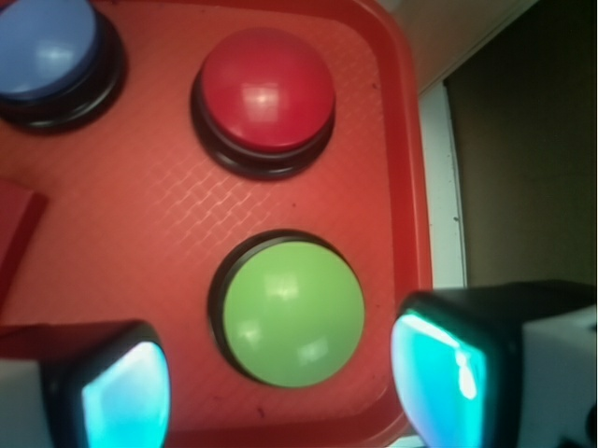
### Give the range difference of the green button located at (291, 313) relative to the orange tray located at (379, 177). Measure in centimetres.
approximately -5.3cm

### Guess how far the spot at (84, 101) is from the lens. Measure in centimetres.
approximately 15.7cm

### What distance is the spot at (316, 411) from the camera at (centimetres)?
approximately 17.6cm

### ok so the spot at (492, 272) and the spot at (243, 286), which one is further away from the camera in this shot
the spot at (492, 272)

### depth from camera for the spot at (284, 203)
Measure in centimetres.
approximately 18.4cm

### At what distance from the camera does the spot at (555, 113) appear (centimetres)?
approximately 14.9cm

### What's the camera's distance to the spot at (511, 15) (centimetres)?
approximately 13.2cm

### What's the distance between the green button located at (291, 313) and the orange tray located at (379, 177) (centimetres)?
approximately 10.7cm

